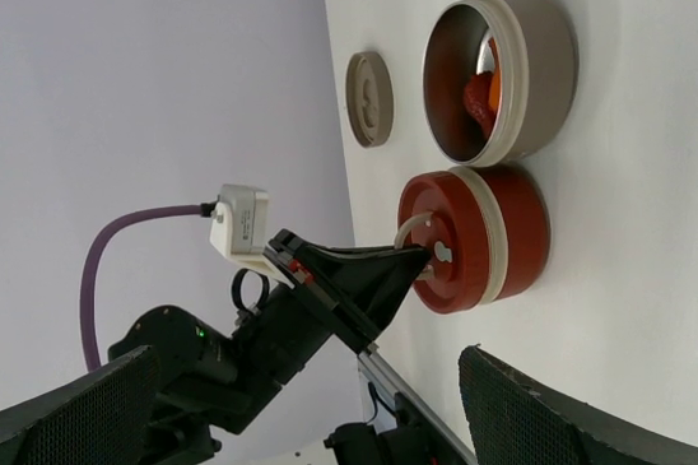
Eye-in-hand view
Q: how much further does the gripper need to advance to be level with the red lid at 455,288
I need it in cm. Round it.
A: Roughly 16 cm.
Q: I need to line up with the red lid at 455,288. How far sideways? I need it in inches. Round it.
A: Maybe 4 in right.
